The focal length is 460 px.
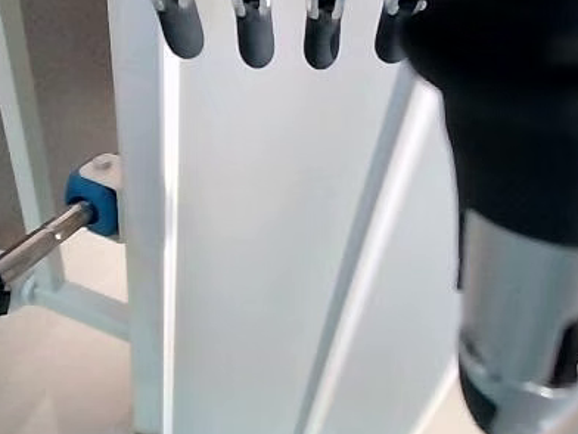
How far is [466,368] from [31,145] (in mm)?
609

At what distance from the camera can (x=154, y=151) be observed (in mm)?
281

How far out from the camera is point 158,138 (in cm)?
27.3

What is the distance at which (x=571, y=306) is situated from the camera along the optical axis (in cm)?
7.0

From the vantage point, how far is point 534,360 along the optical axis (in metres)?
0.080

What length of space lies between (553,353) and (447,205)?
0.499 feet

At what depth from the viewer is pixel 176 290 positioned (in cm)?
32.6

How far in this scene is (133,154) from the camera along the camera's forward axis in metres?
0.295

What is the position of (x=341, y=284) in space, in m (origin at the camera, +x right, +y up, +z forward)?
(0.030, -0.039, 0.266)

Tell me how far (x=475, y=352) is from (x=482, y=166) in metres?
0.041

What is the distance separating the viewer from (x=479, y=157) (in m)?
0.065

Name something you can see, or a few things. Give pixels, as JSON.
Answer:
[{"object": "crank rod", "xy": [44, 247]}]

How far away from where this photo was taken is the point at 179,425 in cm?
41.3

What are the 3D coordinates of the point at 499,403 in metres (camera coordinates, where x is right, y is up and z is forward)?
(0.042, -0.037, 0.091)
